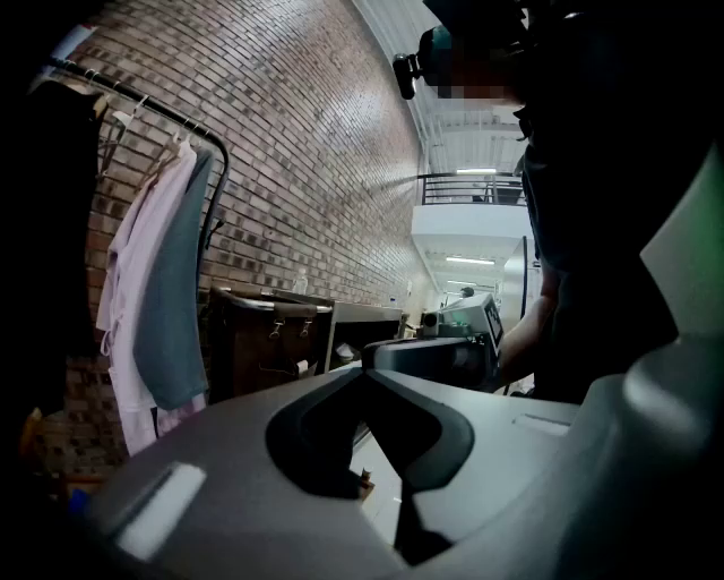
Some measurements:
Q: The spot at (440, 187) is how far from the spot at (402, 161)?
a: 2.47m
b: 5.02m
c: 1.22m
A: c
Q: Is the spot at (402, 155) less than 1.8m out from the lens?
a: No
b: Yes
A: a
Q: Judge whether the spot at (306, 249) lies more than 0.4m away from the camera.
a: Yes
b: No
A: a
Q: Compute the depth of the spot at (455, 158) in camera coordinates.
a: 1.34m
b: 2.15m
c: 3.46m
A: c
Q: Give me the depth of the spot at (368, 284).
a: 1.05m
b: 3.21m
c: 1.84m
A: c
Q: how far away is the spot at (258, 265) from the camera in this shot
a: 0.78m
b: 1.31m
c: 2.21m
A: a
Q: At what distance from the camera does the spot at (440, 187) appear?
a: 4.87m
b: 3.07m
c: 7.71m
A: b
